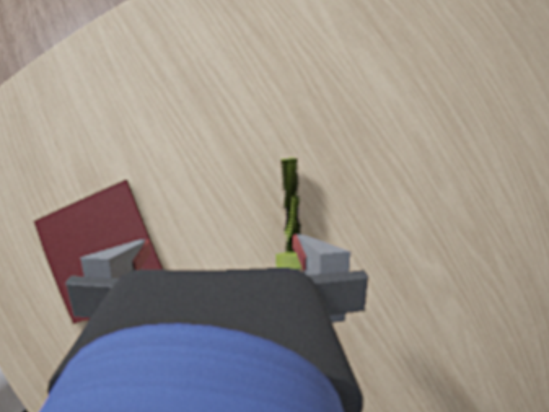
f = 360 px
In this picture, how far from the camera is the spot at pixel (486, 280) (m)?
~0.243 m
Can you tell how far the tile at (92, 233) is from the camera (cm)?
~20.9 cm
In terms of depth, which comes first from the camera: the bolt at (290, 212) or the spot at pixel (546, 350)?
The bolt at (290, 212)
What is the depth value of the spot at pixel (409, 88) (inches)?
~9.5 in
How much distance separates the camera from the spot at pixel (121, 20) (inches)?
~8.6 in
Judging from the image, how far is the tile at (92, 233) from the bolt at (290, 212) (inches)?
~5.0 in
